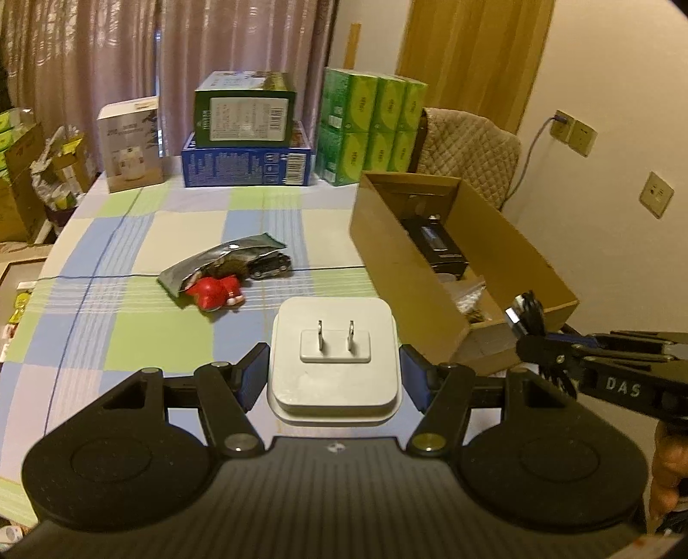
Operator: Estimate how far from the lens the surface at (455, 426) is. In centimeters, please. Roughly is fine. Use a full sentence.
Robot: The camera sees the surface at (455, 426) at a depth of 6 centimeters.
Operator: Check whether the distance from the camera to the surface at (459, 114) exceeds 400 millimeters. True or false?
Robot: true
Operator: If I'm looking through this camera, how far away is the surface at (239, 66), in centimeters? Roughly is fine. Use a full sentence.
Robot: From where the picture was taken, the surface at (239, 66) is about 130 centimeters away.
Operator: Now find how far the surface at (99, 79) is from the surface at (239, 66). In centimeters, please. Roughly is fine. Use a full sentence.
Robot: Going straight from the surface at (239, 66) to the surface at (99, 79) covers 76 centimeters.
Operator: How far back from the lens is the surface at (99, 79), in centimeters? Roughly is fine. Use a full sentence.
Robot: From the viewpoint of this photo, the surface at (99, 79) is 106 centimeters away.
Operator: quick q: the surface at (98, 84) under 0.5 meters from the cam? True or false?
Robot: false
